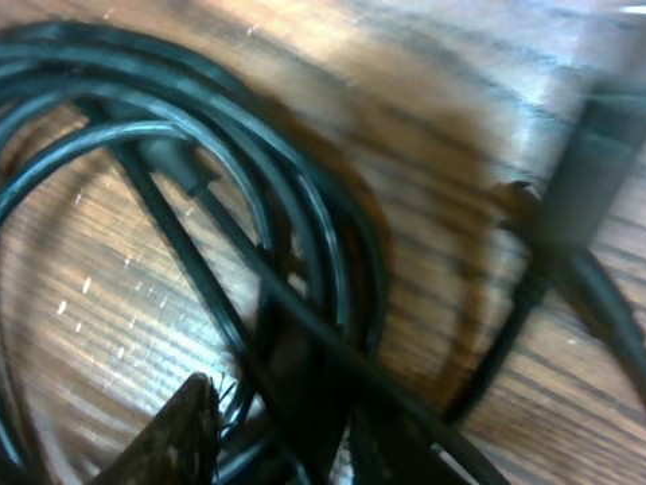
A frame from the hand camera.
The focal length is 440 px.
Q1. Is the camera closer to the surface at 189,78 than to the surface at 428,460?
A1. no

Q2. Is the camera closer to the surface at 639,319 than to the surface at 8,353?
A2. yes

Q3. Depth estimate for the surface at 198,54, please.
A3. The camera sees the surface at 198,54 at a depth of 9.3 centimetres.

Q4. Estimate the camera's range to the surface at 102,130.
A4. The depth of the surface at 102,130 is 9.4 centimetres.

Q5. How far does the surface at 388,22 sit from the surface at 198,54?
A5. The distance separating the surface at 198,54 and the surface at 388,22 is roughly 4.1 centimetres.

Q6. Is the gap between the camera and the surface at 388,22 smaller than 4 centimetres?
A6. no

